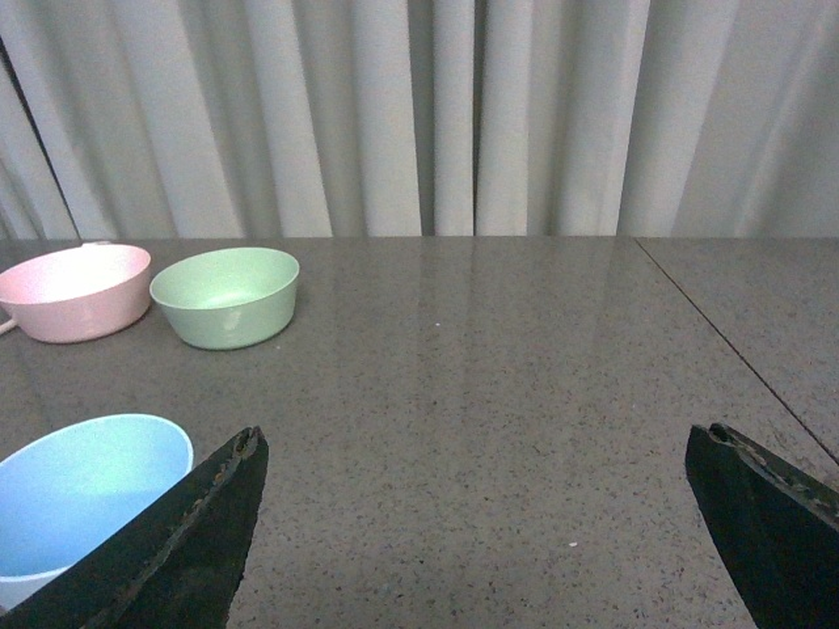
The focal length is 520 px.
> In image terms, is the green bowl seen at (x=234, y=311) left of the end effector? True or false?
True
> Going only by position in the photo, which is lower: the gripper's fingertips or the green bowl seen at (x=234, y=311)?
The gripper's fingertips
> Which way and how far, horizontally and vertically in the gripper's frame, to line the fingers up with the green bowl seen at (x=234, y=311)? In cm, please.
Left 14.6cm; down 11.7cm
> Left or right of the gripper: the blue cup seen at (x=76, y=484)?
Left
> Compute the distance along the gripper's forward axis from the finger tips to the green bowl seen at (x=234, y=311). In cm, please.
26.0cm
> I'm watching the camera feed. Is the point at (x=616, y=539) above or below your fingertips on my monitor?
Below
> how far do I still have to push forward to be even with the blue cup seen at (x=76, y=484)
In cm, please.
8.1cm
